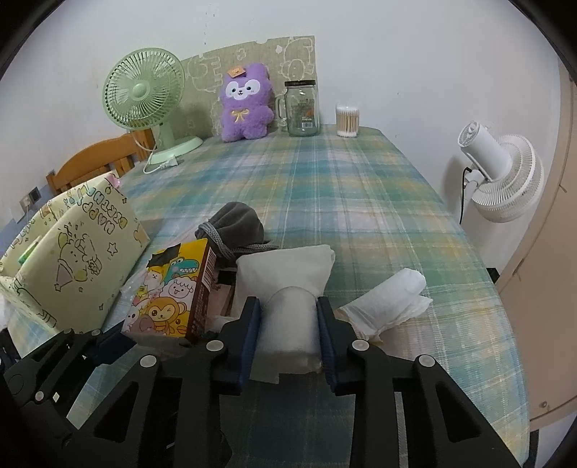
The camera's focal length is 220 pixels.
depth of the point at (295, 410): 101mm
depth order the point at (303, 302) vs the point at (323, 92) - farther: The point at (323, 92)
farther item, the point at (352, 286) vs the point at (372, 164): The point at (372, 164)
